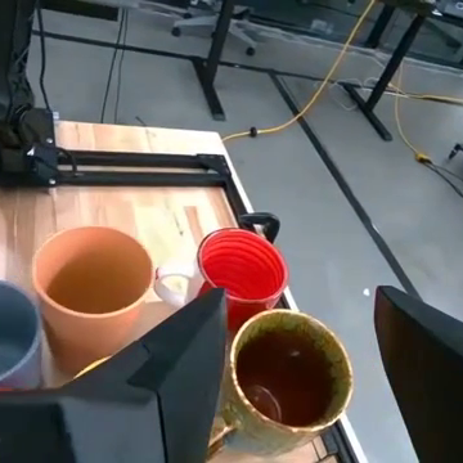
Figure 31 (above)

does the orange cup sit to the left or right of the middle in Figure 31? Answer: Left
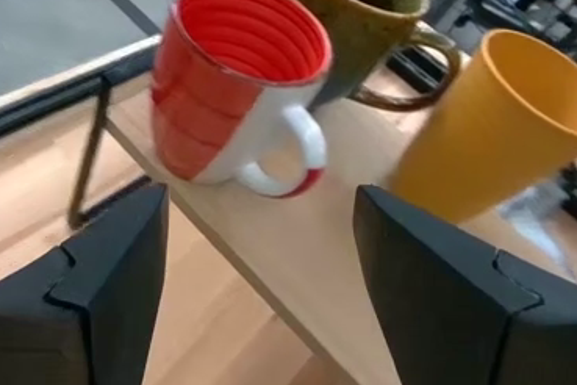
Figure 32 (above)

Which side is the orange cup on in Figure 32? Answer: Right
